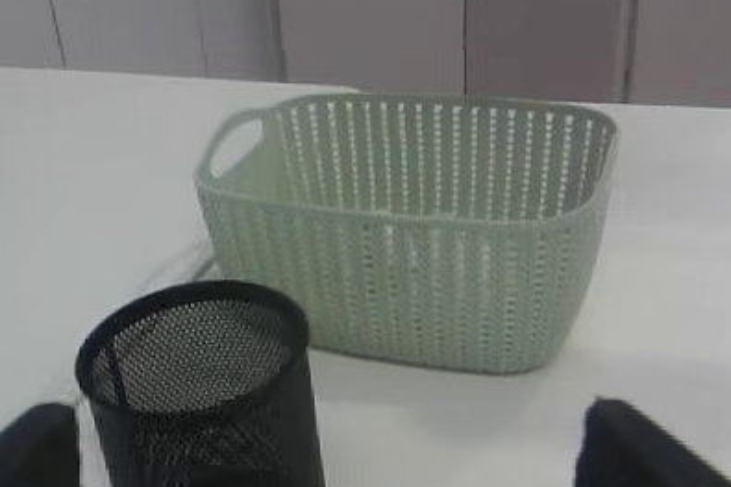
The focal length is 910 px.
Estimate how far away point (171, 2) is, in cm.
159.1
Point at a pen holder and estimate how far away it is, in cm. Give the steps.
Position in the image: (210, 452)
Edges: (107, 472), (319, 448)
Apparent span = sqrt((319 - 107)^2 + (472 - 448)^2) = 213 px
True span ≈ 7.6 cm
Distance = focal length * true span / apparent span = 910 * 7.6 / 213 = 32.5 cm
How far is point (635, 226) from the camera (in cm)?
58.1
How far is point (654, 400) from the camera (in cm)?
43.4
